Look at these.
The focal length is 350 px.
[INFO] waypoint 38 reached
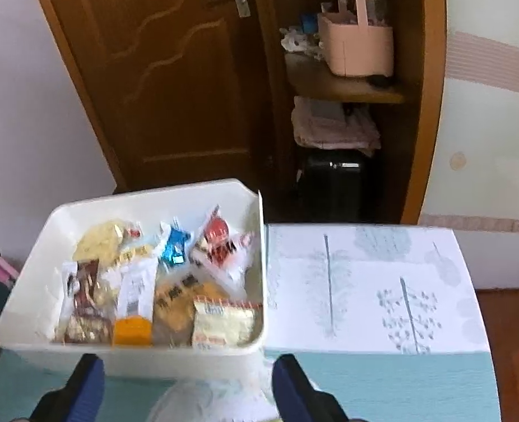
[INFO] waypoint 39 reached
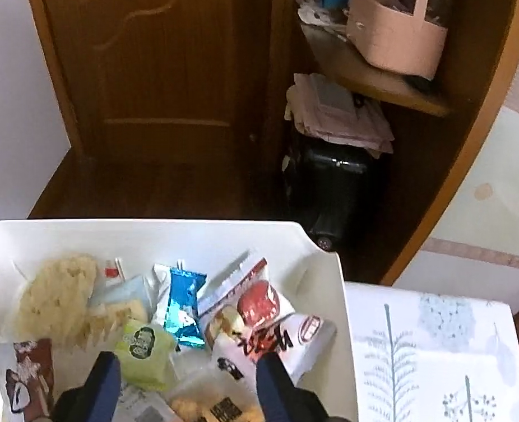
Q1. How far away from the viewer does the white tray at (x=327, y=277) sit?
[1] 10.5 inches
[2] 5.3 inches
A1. 1

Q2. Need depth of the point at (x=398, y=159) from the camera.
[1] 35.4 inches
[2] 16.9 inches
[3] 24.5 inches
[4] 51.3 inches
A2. 1

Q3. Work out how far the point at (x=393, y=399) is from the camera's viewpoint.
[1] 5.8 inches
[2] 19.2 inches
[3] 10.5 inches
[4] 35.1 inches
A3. 3

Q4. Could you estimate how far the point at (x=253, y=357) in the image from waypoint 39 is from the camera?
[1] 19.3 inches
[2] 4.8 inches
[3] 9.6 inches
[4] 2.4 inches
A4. 3

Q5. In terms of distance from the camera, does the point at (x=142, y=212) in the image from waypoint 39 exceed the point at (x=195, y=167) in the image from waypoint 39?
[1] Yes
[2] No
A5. 2

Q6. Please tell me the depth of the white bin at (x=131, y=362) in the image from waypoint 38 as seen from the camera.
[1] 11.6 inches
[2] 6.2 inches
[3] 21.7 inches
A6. 1

